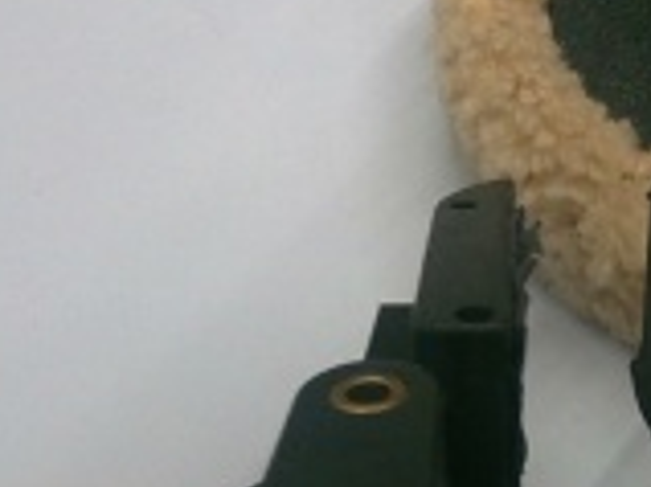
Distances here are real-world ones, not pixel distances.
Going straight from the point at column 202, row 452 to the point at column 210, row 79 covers 80 millimetres.
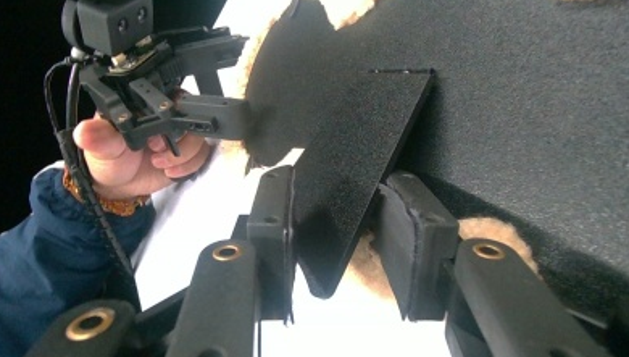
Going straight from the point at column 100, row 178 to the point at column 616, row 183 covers 306 millimetres.
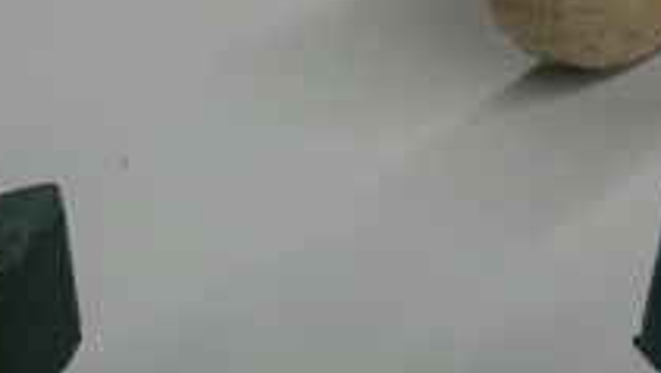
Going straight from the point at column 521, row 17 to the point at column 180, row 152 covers 114 millimetres.
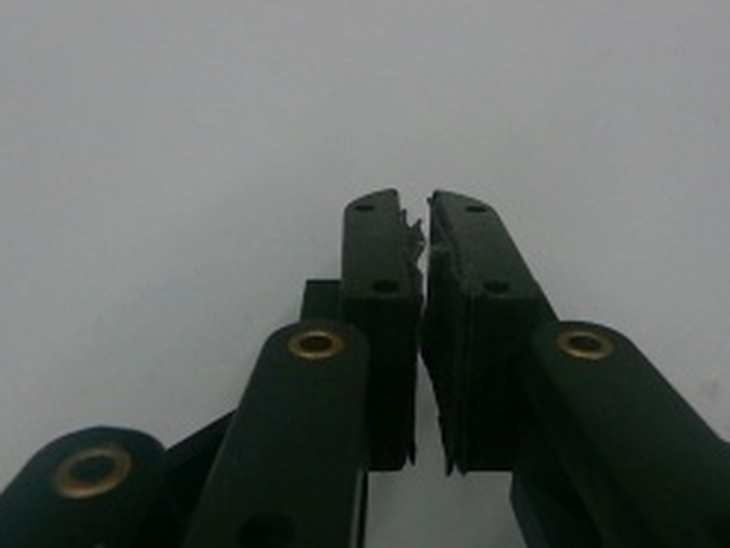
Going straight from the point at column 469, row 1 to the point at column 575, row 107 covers 45 millimetres.
